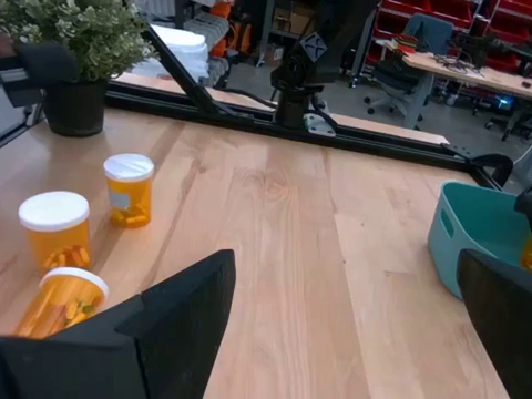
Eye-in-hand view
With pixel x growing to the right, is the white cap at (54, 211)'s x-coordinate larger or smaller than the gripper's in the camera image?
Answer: Smaller.
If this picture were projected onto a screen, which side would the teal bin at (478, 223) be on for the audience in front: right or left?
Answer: Right.
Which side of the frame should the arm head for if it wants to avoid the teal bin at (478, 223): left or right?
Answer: Left.
